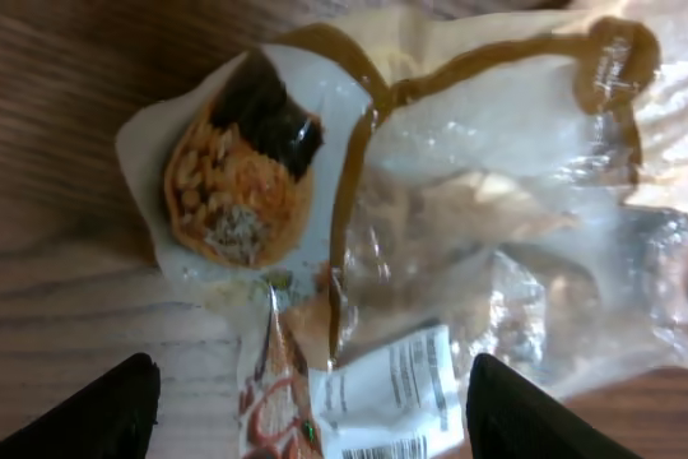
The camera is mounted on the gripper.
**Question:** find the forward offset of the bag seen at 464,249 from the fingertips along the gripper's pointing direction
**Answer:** About 2.1 centimeters

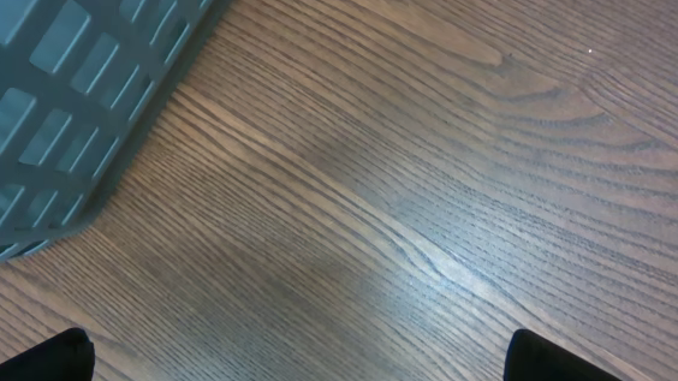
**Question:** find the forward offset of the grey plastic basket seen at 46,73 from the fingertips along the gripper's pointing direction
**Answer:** About 7.7 centimeters

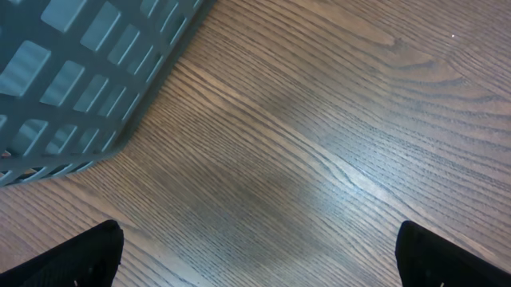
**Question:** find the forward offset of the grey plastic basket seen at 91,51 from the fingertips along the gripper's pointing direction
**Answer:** About 7.7 centimeters

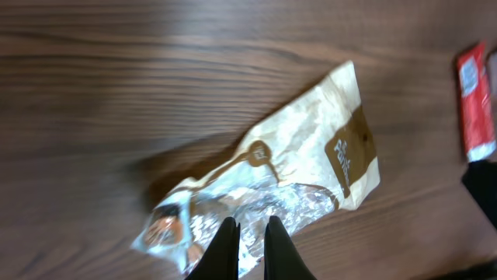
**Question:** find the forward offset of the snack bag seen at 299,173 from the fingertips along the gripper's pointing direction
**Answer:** About 11.2 centimeters

